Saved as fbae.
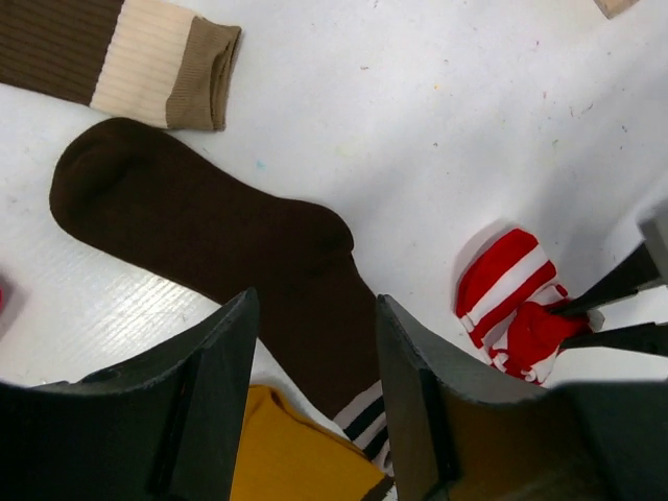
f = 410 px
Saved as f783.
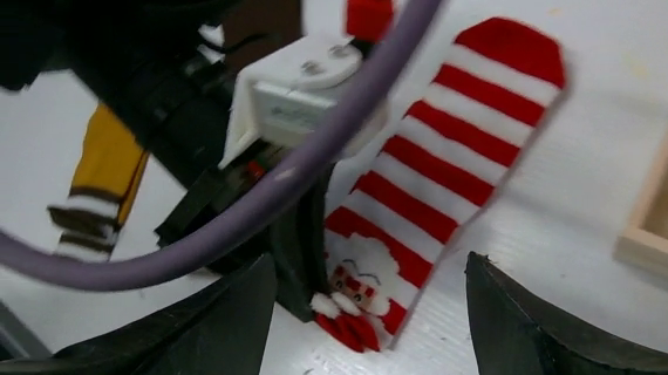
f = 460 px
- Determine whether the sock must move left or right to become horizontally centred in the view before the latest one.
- right
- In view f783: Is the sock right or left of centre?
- right
